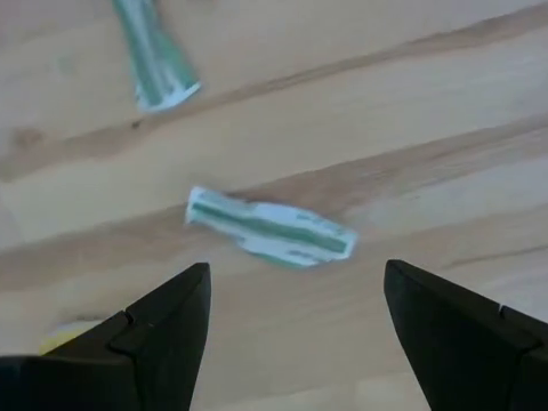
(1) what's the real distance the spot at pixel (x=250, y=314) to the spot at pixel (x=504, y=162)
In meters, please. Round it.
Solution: 0.16 meters
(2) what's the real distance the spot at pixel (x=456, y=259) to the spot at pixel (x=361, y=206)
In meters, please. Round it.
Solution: 0.06 meters
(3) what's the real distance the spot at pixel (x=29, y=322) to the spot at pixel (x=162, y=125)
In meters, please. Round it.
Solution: 0.15 meters
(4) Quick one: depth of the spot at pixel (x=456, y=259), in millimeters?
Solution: 205 millimeters
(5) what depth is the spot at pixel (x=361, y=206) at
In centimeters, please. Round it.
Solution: 19 centimeters
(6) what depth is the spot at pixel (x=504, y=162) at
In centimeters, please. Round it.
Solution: 19 centimeters
